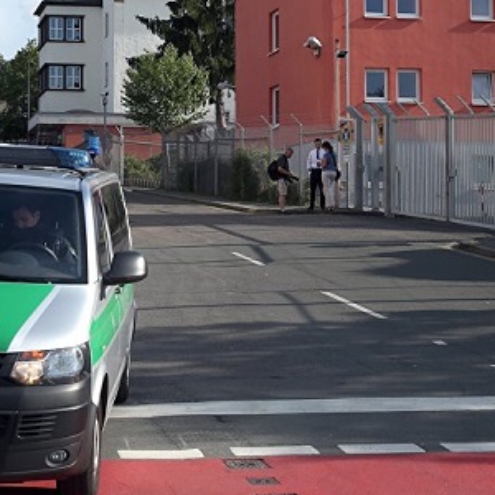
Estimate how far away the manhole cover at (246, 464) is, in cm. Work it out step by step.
Edge pixels: (223, 464), (269, 464)
True size ≈ 29.5 cm
Size in the image = 269 − 223 = 46 px
Focal length ≈ 1260 px
Depth = focal length × true size ÷ size in the image = 1260 × 29.5 ÷ 46 = 808.0 cm
